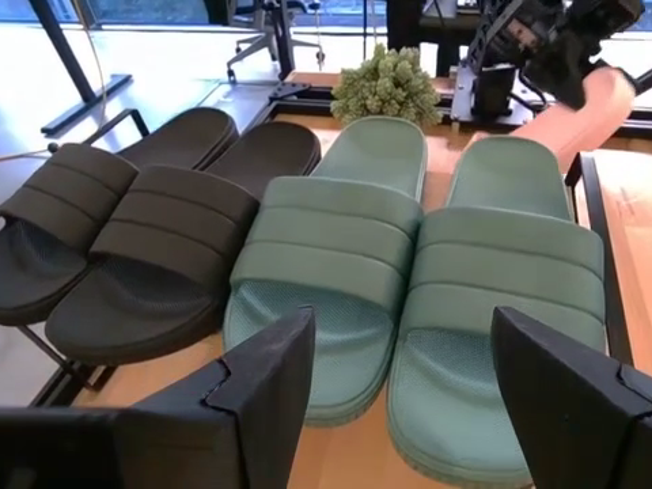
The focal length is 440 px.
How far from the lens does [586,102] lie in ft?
1.359

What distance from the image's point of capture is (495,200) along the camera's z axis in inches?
11.85

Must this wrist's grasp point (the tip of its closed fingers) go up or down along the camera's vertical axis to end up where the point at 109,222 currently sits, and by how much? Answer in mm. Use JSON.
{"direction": "up", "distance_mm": 34}

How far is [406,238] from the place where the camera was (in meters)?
0.247

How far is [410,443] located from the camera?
0.615 feet

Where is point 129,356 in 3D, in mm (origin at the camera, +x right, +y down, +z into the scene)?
(-108, 62, 254)

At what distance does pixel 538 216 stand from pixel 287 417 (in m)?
0.193

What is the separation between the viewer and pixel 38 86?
322.0 cm

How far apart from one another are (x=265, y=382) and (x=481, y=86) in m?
0.696

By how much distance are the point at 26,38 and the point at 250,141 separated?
4607 millimetres

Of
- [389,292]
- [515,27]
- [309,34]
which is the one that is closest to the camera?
[389,292]

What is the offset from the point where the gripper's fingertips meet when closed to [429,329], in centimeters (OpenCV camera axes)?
(2.9, 2.0, 9.7)

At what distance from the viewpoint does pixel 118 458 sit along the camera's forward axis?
0.037m

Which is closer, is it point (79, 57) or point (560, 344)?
point (560, 344)

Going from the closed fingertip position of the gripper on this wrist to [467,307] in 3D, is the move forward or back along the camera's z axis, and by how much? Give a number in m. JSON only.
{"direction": "forward", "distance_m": 0.097}

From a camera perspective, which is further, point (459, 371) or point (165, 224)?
point (165, 224)

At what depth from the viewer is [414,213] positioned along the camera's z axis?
0.839ft

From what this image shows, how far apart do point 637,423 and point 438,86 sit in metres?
0.845

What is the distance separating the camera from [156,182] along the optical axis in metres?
0.289

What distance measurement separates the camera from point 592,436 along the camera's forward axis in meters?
0.063

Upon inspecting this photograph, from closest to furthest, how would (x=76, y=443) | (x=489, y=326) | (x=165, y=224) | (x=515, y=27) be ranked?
(x=76, y=443), (x=489, y=326), (x=165, y=224), (x=515, y=27)

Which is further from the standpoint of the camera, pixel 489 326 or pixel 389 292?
pixel 389 292

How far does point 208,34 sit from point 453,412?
413.1 centimetres

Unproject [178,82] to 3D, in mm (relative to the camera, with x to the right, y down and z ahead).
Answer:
(-995, -1105, 3101)

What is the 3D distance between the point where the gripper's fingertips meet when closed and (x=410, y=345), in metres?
0.125

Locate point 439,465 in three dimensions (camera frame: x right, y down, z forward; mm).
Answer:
(48, 93, 179)
